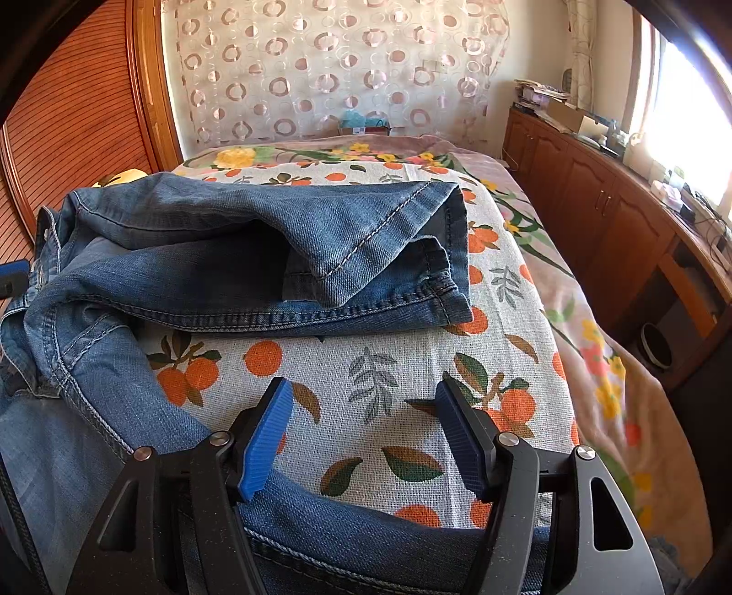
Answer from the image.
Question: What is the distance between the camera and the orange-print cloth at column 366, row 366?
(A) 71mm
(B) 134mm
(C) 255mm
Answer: (B) 134mm

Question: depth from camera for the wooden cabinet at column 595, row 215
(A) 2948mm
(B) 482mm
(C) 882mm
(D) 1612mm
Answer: (C) 882mm

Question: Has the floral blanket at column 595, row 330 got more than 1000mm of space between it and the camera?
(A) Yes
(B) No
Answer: (B) No

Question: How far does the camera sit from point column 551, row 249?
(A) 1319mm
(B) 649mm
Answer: (B) 649mm

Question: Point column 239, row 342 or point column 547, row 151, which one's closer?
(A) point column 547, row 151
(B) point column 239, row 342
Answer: (B) point column 239, row 342

